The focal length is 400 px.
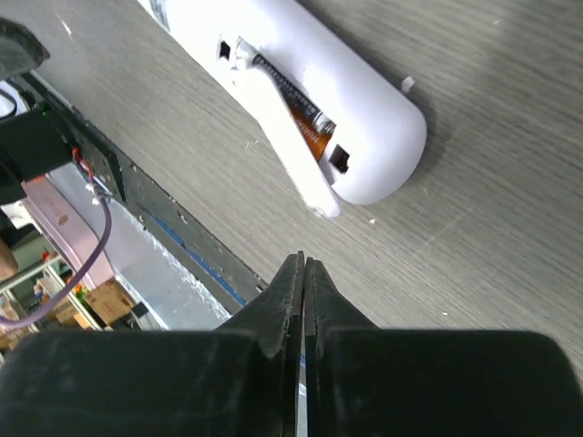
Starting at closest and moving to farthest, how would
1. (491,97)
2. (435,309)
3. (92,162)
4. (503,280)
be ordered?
(491,97) < (503,280) < (435,309) < (92,162)

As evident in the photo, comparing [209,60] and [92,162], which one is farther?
[92,162]

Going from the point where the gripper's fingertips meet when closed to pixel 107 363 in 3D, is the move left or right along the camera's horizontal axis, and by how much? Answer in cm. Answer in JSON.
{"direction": "left", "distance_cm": 2.0}

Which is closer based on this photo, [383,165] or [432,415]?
[432,415]

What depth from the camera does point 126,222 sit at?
0.492 metres

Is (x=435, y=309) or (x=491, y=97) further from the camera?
(x=435, y=309)

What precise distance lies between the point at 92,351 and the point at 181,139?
23.5 cm

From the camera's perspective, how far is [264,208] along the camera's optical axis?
0.740ft

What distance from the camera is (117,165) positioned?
0.386 metres

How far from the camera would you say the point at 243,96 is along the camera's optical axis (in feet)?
0.460

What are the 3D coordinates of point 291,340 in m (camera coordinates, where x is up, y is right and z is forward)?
(-0.022, 0.000, 0.072)

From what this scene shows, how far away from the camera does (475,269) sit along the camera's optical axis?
0.450 feet

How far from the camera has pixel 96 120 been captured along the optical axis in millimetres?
363

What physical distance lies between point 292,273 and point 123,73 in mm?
211

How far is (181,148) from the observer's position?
26.3 centimetres

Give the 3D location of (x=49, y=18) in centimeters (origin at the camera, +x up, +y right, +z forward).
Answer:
(15.0, -18.1, 30.3)

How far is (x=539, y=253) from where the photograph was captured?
0.379 ft

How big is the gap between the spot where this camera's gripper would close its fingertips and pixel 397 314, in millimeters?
67

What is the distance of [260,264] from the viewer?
0.276 metres

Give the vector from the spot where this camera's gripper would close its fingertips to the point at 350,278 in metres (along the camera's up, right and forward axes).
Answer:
(-0.013, 0.025, 0.051)

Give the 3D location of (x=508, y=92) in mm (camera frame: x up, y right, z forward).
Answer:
(32, 55, 97)

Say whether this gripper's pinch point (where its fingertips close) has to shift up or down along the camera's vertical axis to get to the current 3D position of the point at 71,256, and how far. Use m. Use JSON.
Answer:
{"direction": "down", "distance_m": 0.050}

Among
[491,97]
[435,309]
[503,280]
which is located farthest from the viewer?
[435,309]

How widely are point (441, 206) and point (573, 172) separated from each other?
4.3 centimetres

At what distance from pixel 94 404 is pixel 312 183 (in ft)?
0.356

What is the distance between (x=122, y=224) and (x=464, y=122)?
0.490 m

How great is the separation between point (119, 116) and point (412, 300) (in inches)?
10.27
